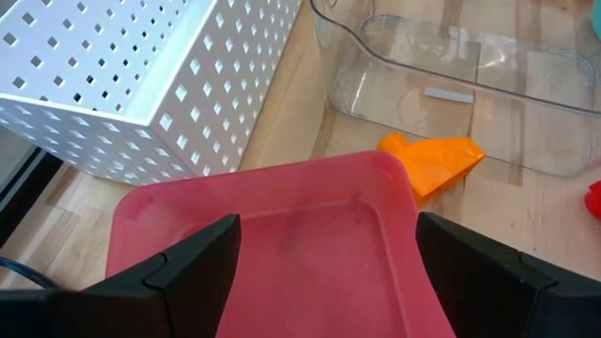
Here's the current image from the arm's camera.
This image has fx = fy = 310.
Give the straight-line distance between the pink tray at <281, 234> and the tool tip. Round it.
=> Roughly 14 centimetres.
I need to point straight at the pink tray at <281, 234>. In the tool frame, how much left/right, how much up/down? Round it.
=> Left by 3 centimetres; down by 7 centimetres.
